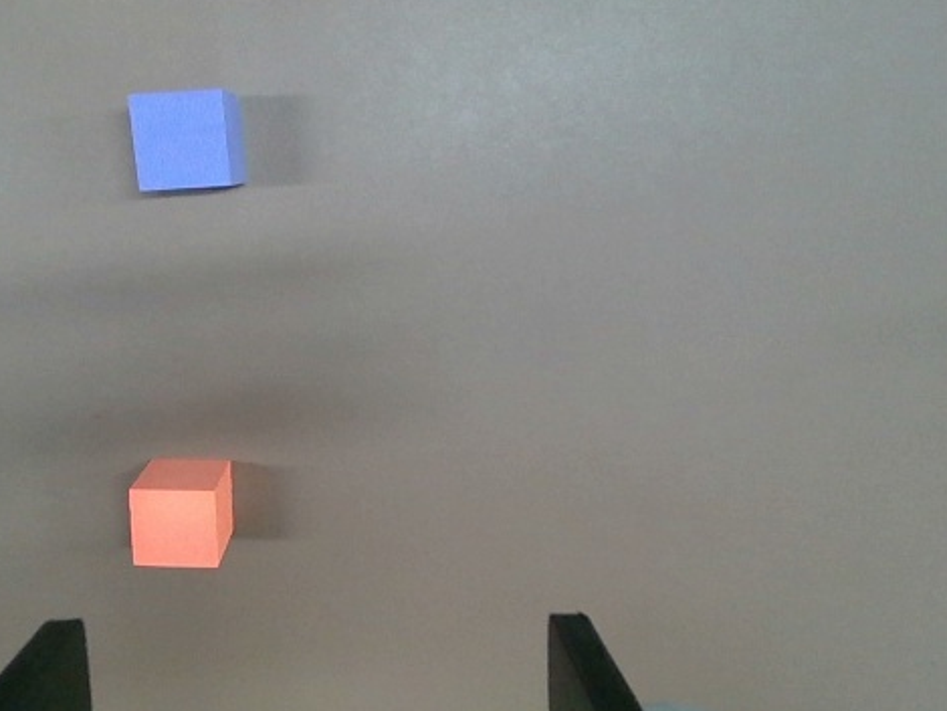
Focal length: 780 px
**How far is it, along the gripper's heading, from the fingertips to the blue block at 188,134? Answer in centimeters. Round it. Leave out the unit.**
35

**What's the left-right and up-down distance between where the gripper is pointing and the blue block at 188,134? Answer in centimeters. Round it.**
left 10, then up 15

